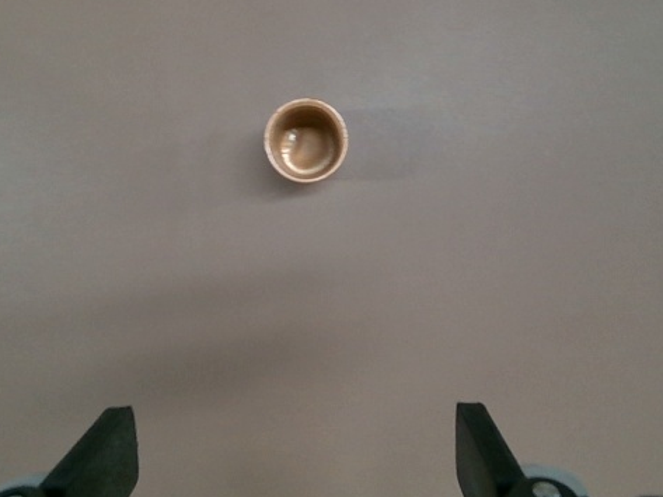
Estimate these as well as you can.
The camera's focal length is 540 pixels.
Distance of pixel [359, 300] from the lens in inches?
26.6

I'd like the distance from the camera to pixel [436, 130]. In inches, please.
25.5

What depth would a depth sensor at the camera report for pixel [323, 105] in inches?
21.2

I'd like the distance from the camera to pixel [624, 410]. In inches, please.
27.7

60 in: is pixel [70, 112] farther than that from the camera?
Nope

